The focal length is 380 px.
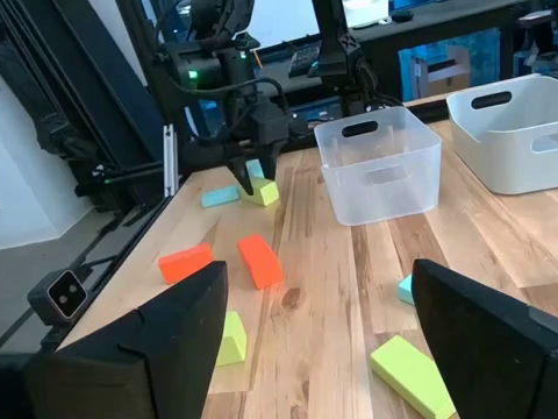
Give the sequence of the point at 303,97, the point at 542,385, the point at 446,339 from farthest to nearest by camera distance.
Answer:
the point at 303,97 → the point at 446,339 → the point at 542,385

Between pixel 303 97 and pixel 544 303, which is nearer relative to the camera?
pixel 544 303

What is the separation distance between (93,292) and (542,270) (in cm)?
48.3

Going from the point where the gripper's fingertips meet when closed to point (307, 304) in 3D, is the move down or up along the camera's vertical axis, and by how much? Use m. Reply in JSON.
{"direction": "down", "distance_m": 0.072}

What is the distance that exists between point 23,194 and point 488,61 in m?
3.623

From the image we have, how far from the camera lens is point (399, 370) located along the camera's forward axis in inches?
10.07

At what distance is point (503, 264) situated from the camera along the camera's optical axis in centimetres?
33.7

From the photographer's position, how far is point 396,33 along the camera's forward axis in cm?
98.8

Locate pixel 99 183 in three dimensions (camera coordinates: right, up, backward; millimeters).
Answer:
(-417, 61, -886)

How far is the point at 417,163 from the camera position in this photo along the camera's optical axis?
16.17 inches

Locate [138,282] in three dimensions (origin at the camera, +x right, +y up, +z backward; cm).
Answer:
(-17.4, -9.0, -47.4)

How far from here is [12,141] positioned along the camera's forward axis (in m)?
2.616

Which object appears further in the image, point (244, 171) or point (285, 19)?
point (285, 19)

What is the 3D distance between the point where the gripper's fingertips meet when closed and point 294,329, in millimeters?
243

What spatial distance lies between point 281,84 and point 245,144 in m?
0.663

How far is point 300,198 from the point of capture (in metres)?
0.568

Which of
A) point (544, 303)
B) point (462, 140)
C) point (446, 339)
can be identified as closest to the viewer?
point (446, 339)

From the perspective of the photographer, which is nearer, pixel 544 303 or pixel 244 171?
pixel 544 303

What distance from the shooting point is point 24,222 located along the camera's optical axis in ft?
9.338

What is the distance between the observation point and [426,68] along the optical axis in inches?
132.22

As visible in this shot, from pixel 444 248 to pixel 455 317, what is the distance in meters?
0.325

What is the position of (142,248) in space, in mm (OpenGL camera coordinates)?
(-200, -57, -557)

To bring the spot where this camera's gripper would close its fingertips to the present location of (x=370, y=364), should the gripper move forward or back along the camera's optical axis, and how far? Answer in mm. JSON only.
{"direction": "forward", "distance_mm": 175}

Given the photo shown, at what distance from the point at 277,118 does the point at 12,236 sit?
3.171 metres

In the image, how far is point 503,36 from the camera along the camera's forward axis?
2552 millimetres

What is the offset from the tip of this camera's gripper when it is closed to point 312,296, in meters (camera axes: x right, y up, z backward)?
(0.019, -0.066, -0.260)

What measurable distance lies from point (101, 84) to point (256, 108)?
6.656ft
